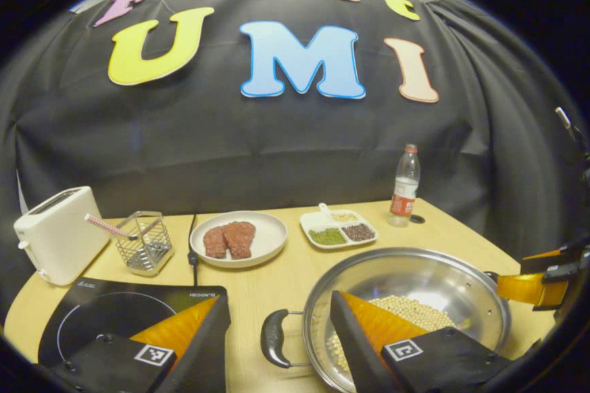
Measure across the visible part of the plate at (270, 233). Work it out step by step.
Actual size ≈ 22.3 cm
Edges: (189, 239), (286, 239)
Apparent size = 286 - 189 = 97 px
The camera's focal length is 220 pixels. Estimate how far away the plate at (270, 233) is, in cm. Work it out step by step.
Depth = focal length × actual size / apparent size = 220 × 22.3 / 97 = 50.6 cm
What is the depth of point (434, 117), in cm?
56.2
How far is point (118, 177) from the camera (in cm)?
53.7
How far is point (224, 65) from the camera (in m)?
0.473
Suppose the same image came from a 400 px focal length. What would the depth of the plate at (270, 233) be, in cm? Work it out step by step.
Depth = focal length × actual size / apparent size = 400 × 22.3 / 97 = 92.0 cm
